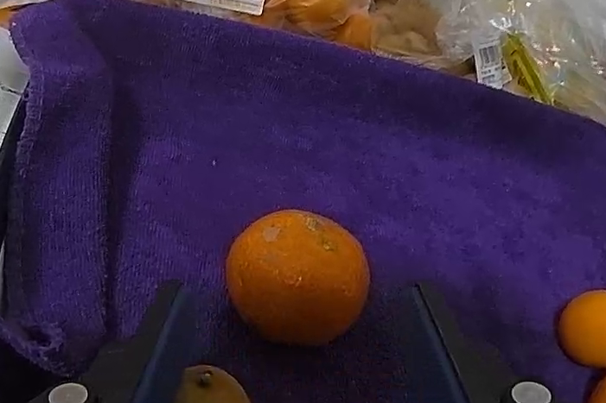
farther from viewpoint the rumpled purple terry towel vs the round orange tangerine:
The rumpled purple terry towel
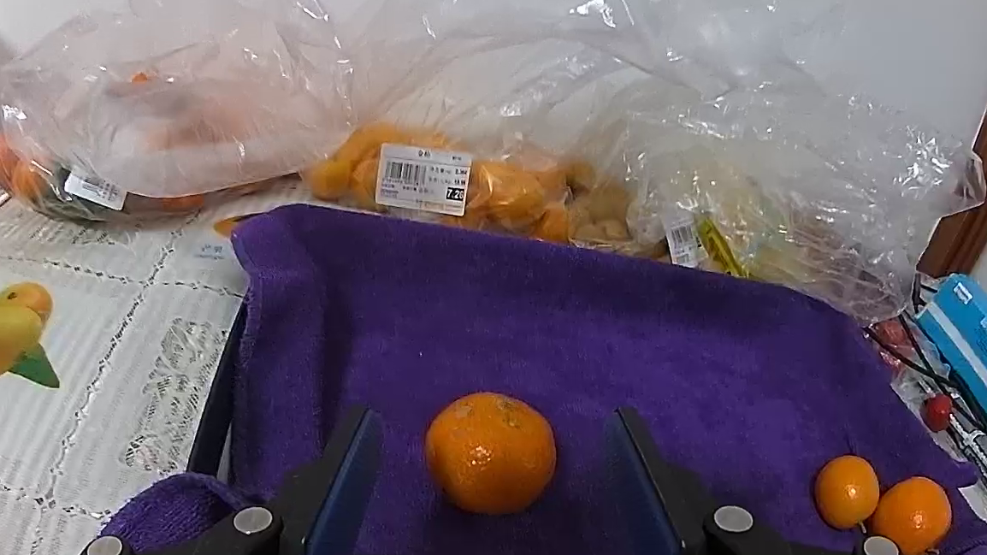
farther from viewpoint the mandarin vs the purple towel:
The purple towel
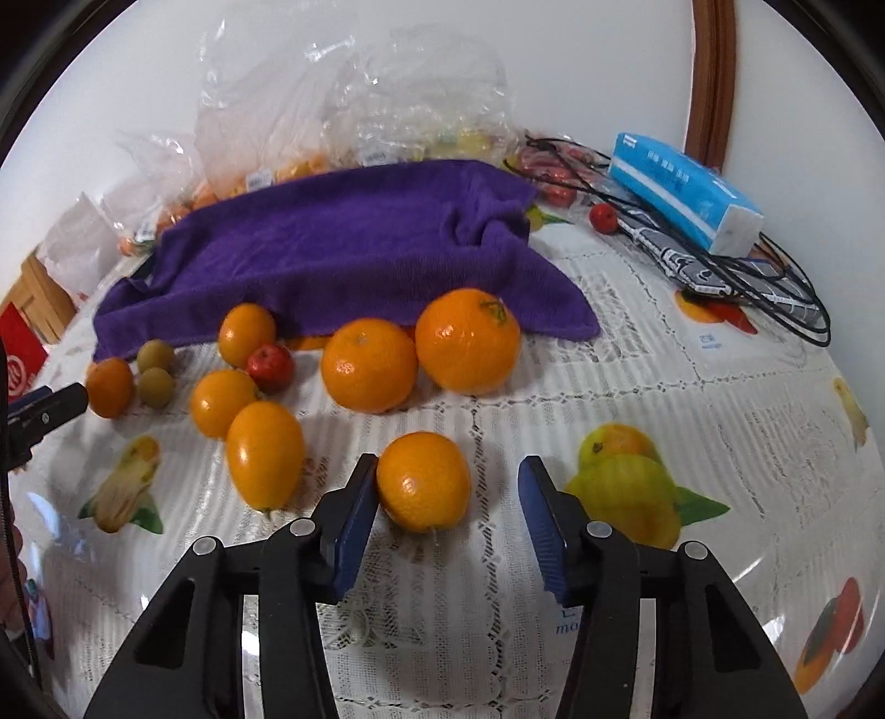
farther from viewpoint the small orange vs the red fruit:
The red fruit
